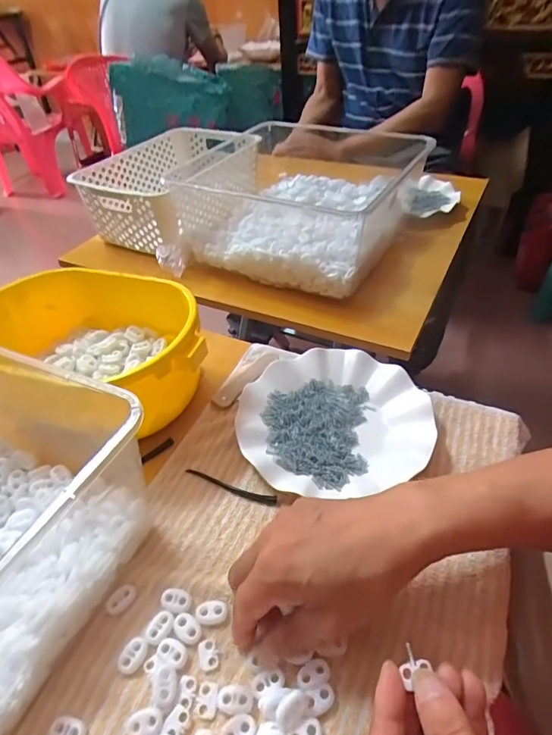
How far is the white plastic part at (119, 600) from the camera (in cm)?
32.5
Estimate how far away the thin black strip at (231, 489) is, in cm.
39.5
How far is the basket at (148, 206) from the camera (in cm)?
79.3
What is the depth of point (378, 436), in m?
0.42
